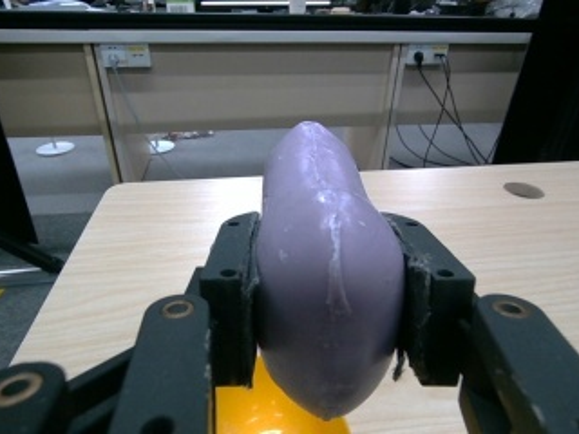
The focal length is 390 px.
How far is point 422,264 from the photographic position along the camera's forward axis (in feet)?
0.254

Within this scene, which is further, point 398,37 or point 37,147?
point 37,147

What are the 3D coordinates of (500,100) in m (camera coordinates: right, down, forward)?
(0.951, -0.527, 1.764)

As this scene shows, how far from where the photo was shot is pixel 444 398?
9.93 inches

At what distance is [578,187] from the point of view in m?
0.536

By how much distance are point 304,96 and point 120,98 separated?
76.5cm

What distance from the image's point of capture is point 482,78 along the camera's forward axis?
1708 millimetres

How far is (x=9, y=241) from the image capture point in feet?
4.132

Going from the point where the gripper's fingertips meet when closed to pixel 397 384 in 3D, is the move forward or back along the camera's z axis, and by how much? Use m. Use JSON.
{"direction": "forward", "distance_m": 0.148}

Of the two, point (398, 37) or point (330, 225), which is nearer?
point (330, 225)

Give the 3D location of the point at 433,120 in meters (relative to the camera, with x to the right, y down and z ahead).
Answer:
(0.661, -0.445, 1.800)

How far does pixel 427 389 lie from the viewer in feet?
0.846

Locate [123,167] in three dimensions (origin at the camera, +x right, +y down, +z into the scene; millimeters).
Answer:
(-740, -223, 1740)

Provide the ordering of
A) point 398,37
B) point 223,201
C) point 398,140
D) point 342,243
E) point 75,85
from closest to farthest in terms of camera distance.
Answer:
point 342,243
point 223,201
point 398,37
point 75,85
point 398,140

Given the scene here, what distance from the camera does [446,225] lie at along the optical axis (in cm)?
43.9

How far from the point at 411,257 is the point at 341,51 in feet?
5.431

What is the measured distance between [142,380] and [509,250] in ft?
1.395

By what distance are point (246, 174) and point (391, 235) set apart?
211.6 centimetres

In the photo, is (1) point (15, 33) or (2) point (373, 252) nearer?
(2) point (373, 252)

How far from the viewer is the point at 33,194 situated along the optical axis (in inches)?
71.99

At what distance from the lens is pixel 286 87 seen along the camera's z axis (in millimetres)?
1631

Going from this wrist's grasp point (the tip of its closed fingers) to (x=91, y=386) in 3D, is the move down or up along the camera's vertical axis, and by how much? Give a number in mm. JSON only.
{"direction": "down", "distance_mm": 21}

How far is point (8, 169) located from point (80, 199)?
544 mm

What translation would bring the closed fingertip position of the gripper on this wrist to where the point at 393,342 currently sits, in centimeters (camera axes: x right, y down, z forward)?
(1.2, 1.9, -3.2)

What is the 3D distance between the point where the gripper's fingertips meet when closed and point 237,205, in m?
0.362

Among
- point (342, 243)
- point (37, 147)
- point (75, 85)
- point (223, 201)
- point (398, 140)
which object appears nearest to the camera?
point (342, 243)
